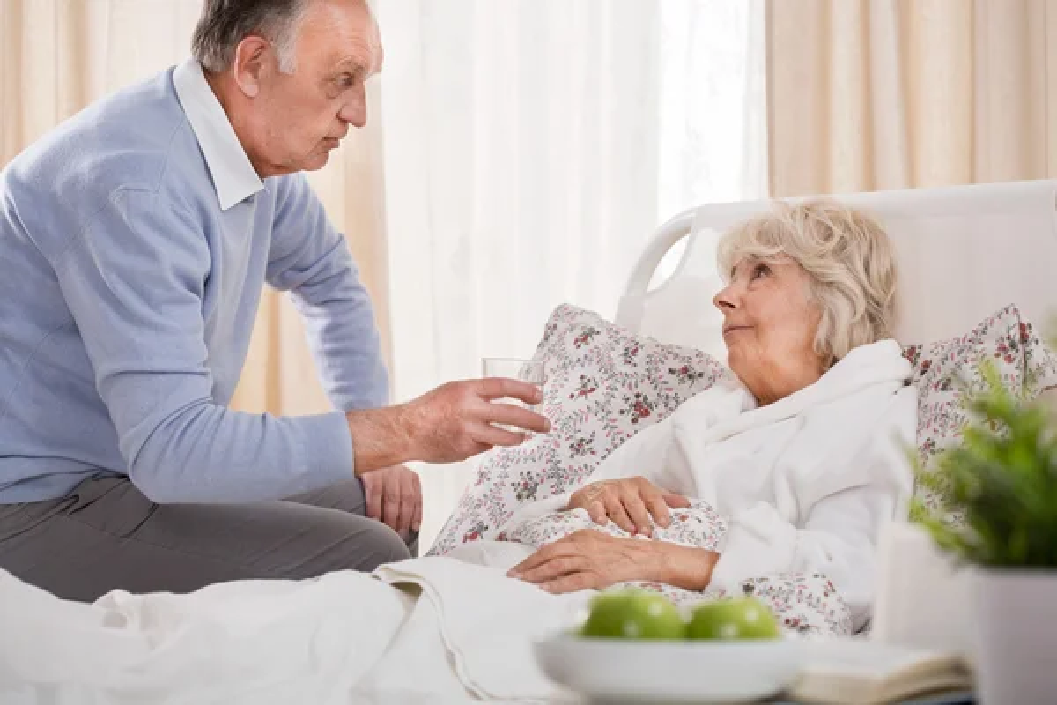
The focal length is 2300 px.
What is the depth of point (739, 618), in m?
1.761
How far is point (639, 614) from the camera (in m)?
1.756
